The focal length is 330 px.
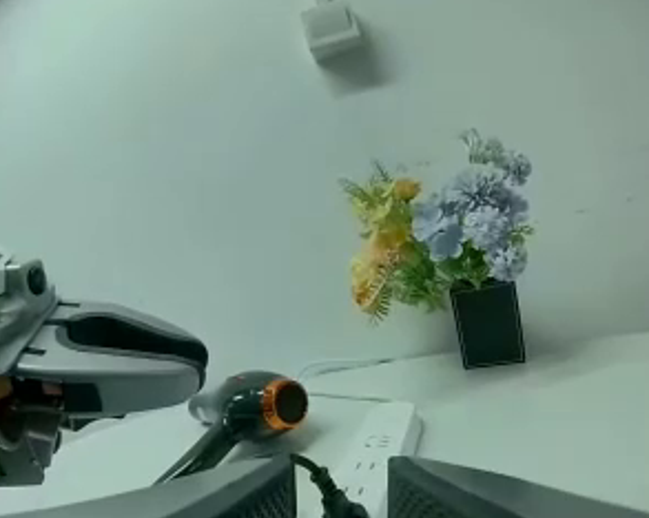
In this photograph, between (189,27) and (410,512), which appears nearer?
(410,512)

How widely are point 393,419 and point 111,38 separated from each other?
96.3cm

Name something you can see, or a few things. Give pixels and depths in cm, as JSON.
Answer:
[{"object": "plug", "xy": [331, 501], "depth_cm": 19.8}, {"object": "dryer", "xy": [246, 408], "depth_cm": 36.2}]

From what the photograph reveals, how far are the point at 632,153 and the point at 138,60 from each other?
1018mm

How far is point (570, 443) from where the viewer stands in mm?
238

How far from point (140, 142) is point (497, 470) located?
2.631 feet

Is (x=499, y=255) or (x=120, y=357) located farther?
(x=499, y=255)

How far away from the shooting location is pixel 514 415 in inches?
12.31

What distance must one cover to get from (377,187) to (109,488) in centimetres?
56.4

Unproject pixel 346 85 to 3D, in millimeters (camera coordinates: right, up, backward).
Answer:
(38, 311, -567)

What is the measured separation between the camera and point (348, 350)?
1.948ft

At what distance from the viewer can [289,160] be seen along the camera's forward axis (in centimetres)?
59.2

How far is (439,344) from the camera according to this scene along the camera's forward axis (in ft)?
1.845

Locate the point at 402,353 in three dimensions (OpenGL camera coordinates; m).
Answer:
(0.139, -0.168, -0.576)

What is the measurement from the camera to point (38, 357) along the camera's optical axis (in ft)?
0.461

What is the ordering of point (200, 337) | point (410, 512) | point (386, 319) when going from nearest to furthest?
point (410, 512) < point (386, 319) < point (200, 337)

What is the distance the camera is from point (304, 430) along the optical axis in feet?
1.350

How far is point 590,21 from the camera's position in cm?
47.6
